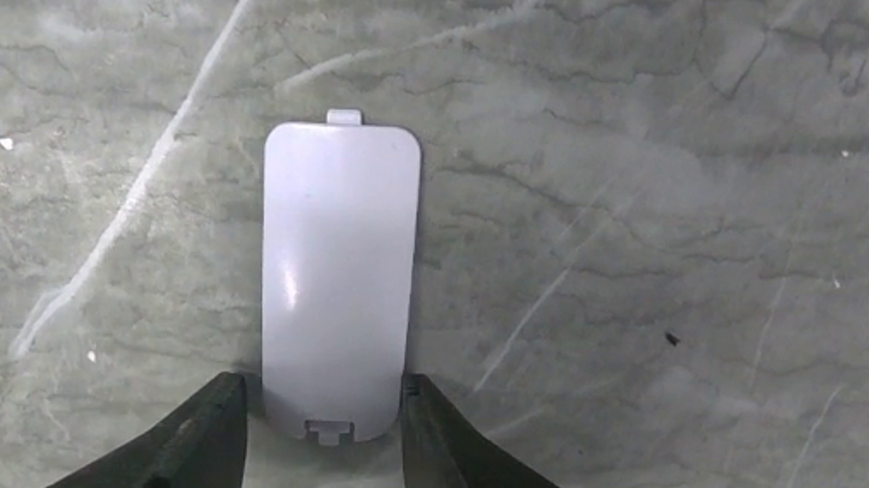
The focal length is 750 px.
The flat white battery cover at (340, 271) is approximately 28 mm in width.
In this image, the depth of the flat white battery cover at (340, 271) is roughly 140 mm.
